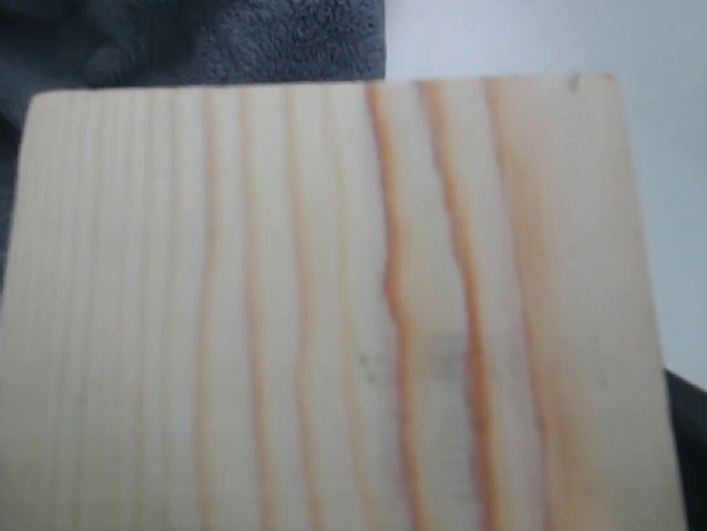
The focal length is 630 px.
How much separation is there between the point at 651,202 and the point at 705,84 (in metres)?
0.066

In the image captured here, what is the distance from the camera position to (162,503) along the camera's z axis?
2.29 inches

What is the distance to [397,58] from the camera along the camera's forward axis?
0.966 ft

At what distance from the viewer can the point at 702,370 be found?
0.263m

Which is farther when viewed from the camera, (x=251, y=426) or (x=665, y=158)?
(x=665, y=158)

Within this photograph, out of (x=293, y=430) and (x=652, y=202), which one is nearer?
(x=293, y=430)

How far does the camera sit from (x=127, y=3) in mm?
232

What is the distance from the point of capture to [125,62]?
0.250 meters

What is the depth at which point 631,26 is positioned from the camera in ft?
0.987

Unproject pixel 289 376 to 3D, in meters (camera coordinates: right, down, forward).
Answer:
(-0.006, 0.010, 0.061)

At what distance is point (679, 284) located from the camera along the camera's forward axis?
0.889ft

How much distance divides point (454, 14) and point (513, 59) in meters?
0.036

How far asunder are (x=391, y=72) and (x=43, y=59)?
0.497 feet

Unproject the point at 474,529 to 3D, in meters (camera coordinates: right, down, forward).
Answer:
(0.010, 0.022, 0.055)

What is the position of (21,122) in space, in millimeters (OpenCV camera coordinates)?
(-131, -56, 244)

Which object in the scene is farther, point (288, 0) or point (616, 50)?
point (616, 50)

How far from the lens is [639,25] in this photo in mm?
301

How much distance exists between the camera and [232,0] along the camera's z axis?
0.239 metres

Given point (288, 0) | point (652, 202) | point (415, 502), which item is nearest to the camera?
point (415, 502)

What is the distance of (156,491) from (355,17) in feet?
0.691

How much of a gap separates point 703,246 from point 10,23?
30.2 centimetres

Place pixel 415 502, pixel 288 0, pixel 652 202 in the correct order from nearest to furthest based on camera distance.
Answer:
1. pixel 415 502
2. pixel 288 0
3. pixel 652 202

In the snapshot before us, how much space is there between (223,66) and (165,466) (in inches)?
8.33
